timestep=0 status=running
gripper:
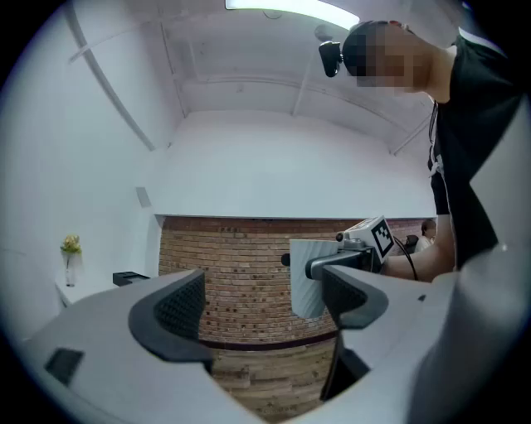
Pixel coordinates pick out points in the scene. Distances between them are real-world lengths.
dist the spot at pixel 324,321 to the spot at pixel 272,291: 73 centimeters
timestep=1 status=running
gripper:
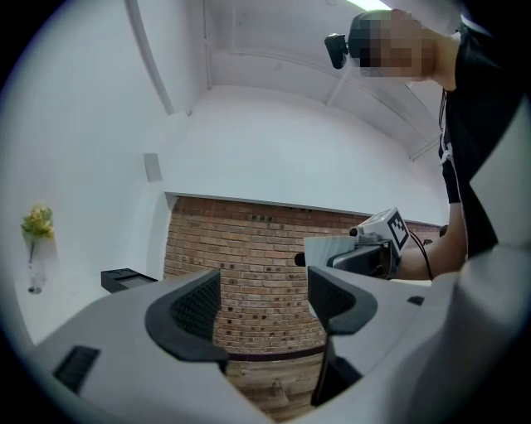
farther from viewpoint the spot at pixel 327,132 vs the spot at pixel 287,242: the spot at pixel 327,132
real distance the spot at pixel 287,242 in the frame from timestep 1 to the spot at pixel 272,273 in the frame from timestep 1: 27 centimeters
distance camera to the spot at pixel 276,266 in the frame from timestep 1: 97 centimeters
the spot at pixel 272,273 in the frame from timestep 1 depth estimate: 95 centimeters
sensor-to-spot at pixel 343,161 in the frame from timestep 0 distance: 153 centimeters
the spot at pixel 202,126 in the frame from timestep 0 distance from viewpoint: 146 centimeters
